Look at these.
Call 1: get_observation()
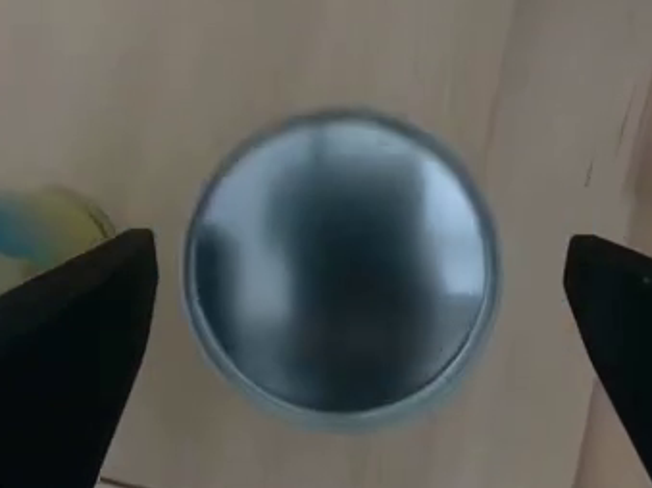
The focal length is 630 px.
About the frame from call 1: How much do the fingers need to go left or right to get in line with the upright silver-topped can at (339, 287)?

Left 0.6 centimetres.

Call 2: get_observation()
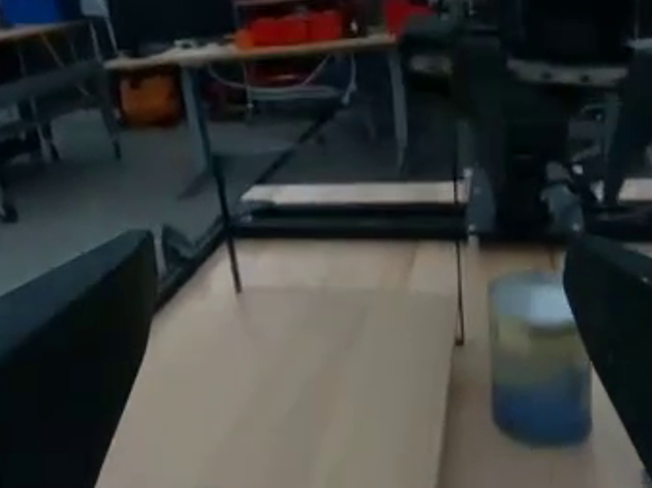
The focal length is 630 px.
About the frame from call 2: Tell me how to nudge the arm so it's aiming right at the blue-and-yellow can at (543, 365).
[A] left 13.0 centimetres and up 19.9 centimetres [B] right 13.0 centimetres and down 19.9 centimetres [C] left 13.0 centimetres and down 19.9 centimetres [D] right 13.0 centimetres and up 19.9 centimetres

[B] right 13.0 centimetres and down 19.9 centimetres

